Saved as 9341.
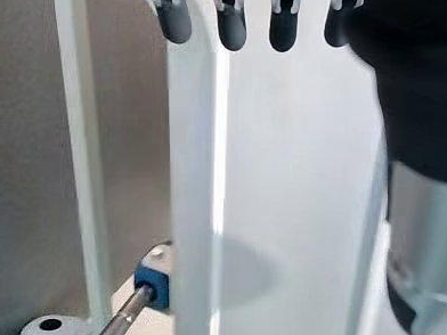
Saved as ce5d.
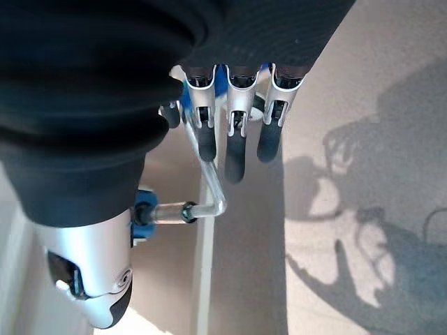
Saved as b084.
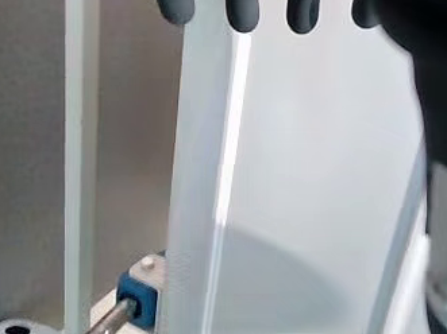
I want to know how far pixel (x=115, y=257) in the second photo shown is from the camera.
142 mm or so.
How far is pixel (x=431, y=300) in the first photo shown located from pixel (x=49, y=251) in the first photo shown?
It's about 694 mm.
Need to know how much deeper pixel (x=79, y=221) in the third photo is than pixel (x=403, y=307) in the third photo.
295 mm behind.
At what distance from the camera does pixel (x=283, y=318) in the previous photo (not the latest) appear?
About 482 mm from the camera.
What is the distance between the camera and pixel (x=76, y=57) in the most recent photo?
Approximately 474 mm.
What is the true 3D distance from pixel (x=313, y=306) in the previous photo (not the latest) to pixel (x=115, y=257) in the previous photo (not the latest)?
Looks like 467 mm.
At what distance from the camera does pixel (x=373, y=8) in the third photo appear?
It's about 68 mm away.
